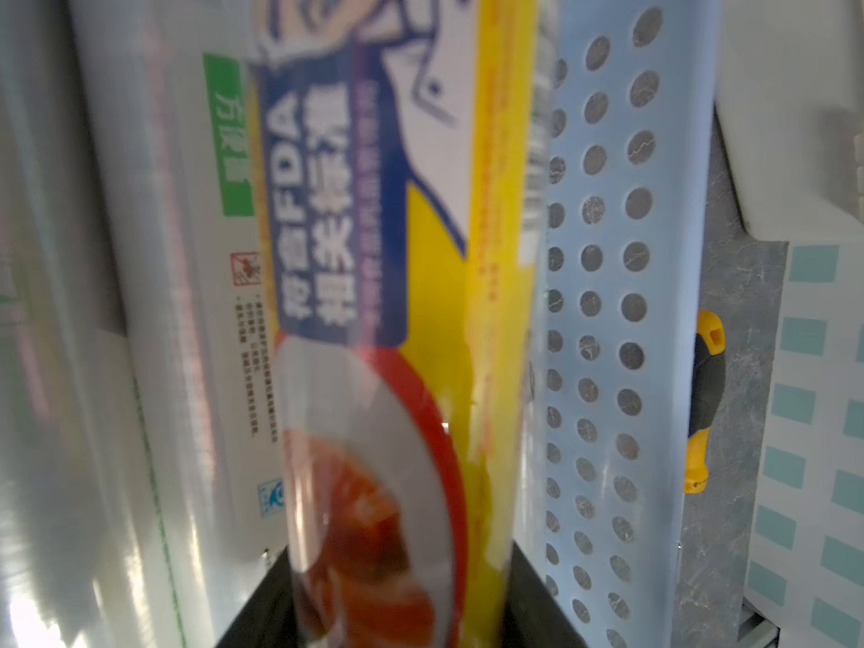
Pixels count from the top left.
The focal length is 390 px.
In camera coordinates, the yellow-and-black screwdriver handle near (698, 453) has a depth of 24.2 cm.
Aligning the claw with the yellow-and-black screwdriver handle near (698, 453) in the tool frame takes 19.0 cm right and 7.8 cm down.
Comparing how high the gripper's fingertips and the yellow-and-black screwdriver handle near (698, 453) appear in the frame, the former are lower.
